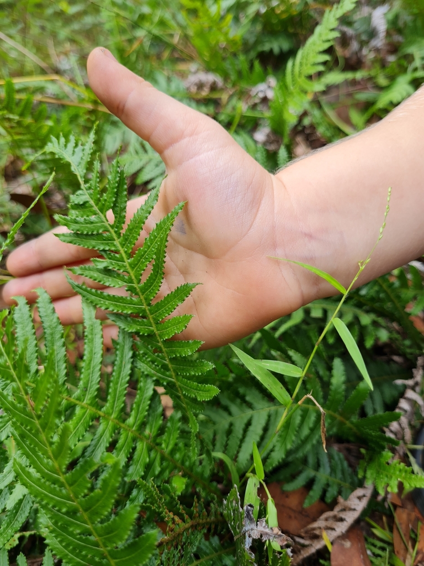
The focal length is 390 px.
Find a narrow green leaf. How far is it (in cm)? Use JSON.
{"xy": [114, 396], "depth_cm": 16.5}
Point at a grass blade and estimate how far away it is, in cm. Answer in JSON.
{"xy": [316, 273], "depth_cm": 15.9}
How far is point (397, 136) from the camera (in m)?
0.205
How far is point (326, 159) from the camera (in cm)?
21.1
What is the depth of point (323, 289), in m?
0.207
